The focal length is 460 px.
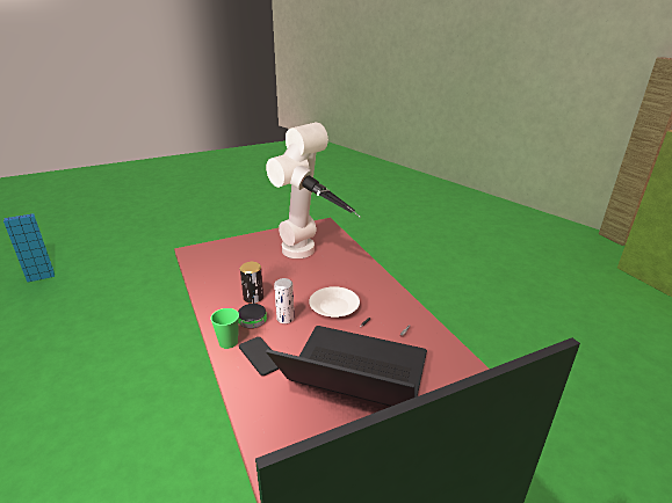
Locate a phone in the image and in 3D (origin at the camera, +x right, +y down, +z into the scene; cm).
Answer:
(258, 356), at (-21.1, 28.5, 124.2)

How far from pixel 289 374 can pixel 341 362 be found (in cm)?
15.9

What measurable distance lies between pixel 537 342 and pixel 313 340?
175.1cm

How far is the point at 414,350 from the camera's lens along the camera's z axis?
4.147 ft

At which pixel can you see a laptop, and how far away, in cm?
[355, 357], 123.6 cm

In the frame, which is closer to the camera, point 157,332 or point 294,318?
point 294,318

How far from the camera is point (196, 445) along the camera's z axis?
77.55 inches

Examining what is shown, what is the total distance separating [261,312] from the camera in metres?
1.366

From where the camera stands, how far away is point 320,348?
1.267 metres

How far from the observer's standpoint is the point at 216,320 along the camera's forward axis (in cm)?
127.8

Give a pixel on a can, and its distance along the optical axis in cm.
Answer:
(252, 282), 141.6 cm

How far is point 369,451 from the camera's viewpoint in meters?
0.806

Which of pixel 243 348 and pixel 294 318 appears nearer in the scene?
pixel 243 348

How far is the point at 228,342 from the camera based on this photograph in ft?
4.148

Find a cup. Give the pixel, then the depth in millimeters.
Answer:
(229, 330), 1241 millimeters

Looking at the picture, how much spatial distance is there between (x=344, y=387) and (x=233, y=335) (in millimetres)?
359

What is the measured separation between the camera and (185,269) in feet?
5.355

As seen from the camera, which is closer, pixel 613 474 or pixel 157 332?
pixel 613 474

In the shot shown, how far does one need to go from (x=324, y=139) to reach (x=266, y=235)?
54.0 cm

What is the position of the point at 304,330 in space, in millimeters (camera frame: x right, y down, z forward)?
(-93, 234, 1349)

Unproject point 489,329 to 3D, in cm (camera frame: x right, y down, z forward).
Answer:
(87.6, 45.0, 265.8)
